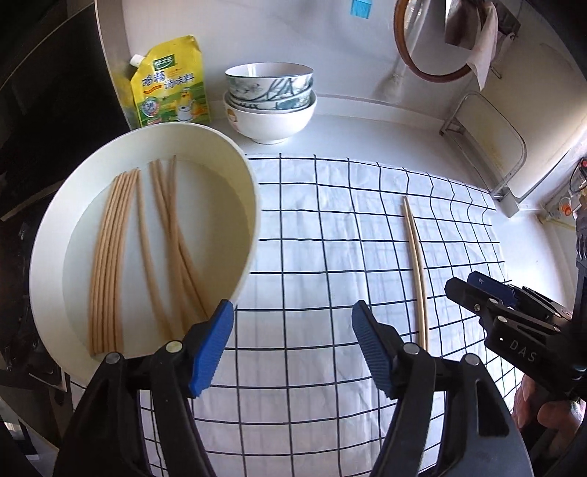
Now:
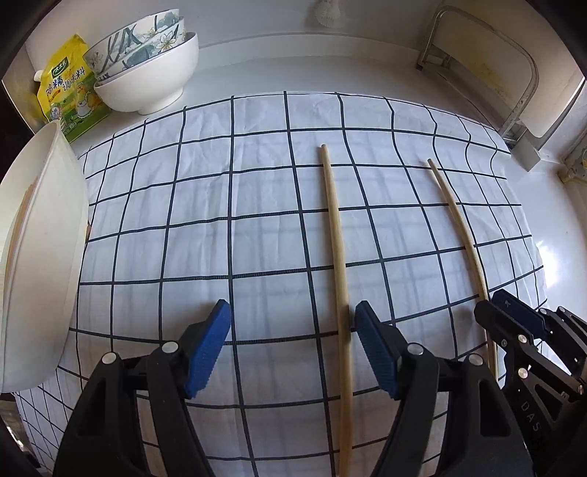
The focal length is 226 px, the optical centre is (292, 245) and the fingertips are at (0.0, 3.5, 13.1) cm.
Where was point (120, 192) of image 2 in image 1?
[270, 208]
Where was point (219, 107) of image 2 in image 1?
[340, 165]
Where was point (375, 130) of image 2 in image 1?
[422, 196]
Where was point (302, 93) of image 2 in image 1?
[386, 166]
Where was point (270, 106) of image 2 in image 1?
[372, 173]
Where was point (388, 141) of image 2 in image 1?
[427, 203]
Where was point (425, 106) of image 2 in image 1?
[449, 181]
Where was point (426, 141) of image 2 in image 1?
[446, 203]
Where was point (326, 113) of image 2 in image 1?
[400, 183]
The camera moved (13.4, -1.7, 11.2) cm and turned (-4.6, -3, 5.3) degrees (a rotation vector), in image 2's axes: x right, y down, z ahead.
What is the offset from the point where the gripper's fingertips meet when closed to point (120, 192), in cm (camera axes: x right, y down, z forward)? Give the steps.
Match in image 1: (270, 208)
Lens distortion: too large to triangulate
Estimated depth ~ 15.1 cm
Right of the camera ~ -15.1 cm
Down from the camera ~ -4.7 cm
From the fingertips = (right, down, depth) - fingertips = (-15.1, -4.7, 15.1) - (0.0, 3.5, 13.1) = (-15.1, -8.2, 2.0) cm
Between the fingers? no
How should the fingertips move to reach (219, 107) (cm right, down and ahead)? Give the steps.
Match in image 1: (340, 165)
Lens distortion: too large to triangulate
Estimated depth ~ 16.6 cm
Right of the camera ~ -6.5 cm
Down from the camera ~ -12.3 cm
From the fingertips = (right, down, depth) - fingertips = (-6.5, -12.3, 16.6) - (0.0, 3.5, 13.1) = (-6.5, -15.8, 3.5) cm
Between the fingers? no
